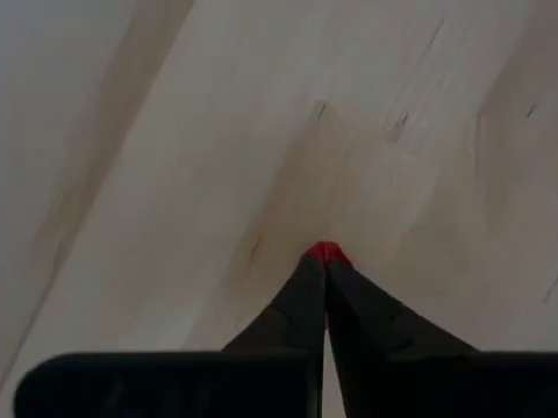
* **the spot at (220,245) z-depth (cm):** 12.1
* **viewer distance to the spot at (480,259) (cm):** 12.4
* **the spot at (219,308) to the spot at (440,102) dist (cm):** 9.7
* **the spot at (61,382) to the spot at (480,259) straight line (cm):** 12.5
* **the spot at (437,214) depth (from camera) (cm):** 12.2
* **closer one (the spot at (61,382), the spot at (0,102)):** spot at (61,382)
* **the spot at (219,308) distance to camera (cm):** 12.3
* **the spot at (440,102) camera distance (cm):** 11.9
